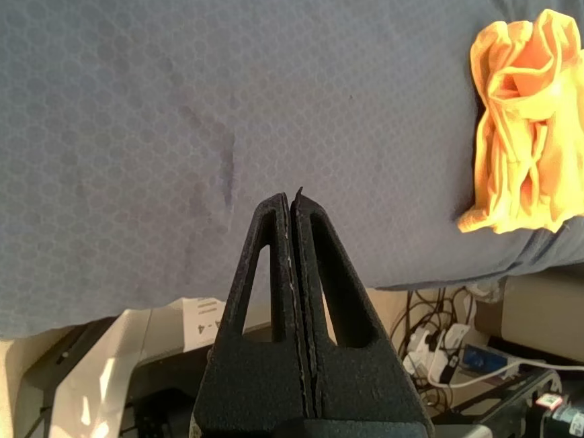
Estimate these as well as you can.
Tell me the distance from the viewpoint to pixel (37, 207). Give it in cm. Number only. 17.0
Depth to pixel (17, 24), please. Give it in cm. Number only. 15.0
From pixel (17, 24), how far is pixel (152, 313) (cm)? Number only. 44.6
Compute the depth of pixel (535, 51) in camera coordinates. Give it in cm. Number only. 36.3
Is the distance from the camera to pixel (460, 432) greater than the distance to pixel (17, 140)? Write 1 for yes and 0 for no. 1
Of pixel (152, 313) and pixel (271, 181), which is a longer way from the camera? pixel (152, 313)
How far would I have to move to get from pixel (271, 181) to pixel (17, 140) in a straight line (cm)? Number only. 12.9
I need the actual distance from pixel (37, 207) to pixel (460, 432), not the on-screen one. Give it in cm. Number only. 50.8
